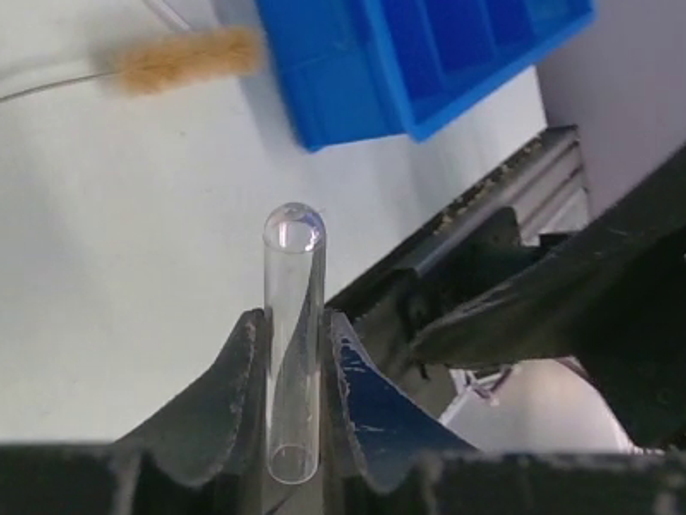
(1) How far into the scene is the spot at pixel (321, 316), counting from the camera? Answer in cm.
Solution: 13.8 centimeters
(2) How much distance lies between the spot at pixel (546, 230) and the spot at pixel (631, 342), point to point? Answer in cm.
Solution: 50.4 centimeters
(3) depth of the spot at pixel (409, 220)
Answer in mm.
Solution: 517 millimeters
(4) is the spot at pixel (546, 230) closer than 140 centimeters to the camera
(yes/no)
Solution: yes
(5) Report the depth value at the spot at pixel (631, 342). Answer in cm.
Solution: 22.1 centimeters
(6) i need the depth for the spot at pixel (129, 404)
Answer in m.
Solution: 0.321 meters
